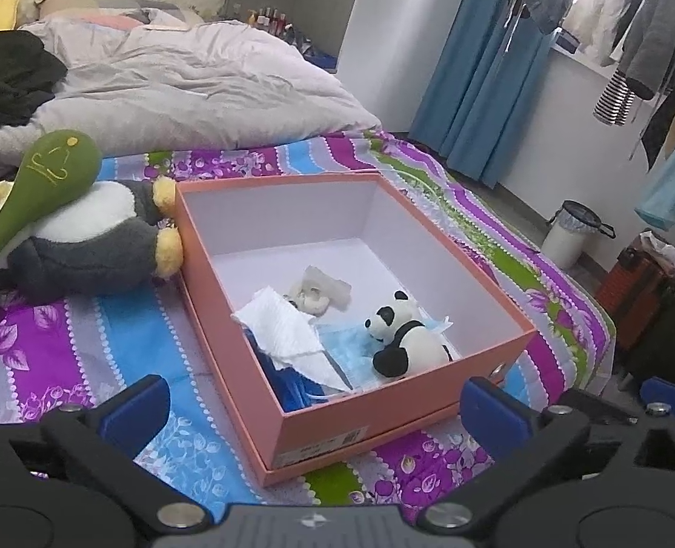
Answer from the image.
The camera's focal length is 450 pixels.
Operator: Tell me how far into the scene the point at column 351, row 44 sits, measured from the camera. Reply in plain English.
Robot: I'd say 76.3 inches.
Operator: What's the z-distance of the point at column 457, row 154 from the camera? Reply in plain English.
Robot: 95.5 inches, roughly.
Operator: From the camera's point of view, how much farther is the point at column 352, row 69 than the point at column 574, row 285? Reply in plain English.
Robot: Around 48.3 inches, I think.
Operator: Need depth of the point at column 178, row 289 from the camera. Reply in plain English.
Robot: About 21.2 inches.
